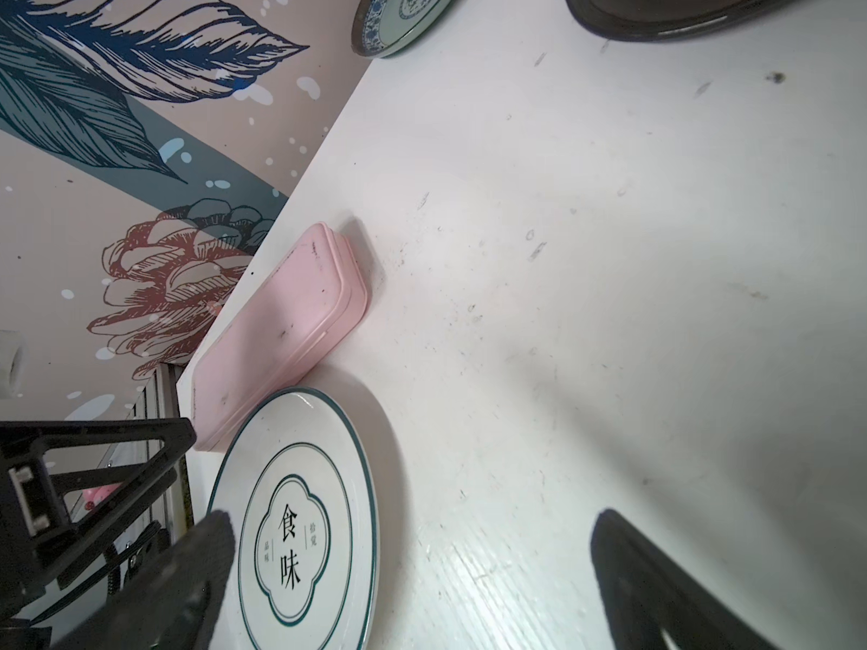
How far is the green-rimmed plate at 293,491 laterally from where the fingertips are?
8.0 centimeters to the left
What is the forward (approach-axis) distance from the jaw tips to the green-rimmed plate at 293,491?
11.4 centimeters
